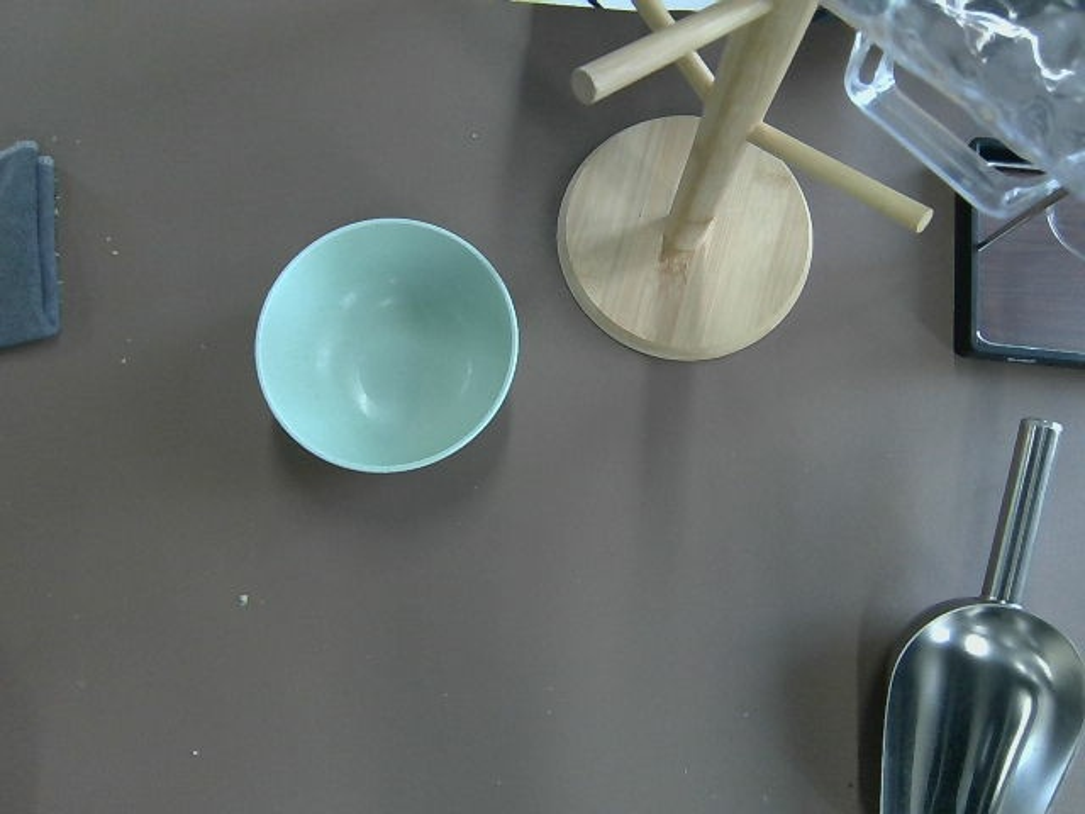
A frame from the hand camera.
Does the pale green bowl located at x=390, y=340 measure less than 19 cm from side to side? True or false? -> true
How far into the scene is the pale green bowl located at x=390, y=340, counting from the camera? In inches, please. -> approximately 17.5 in
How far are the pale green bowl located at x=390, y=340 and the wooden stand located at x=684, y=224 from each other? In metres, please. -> approximately 0.175 m
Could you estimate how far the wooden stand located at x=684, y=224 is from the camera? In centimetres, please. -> approximately 42.2 cm
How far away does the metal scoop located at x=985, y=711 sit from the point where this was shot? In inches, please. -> approximately 15.3 in
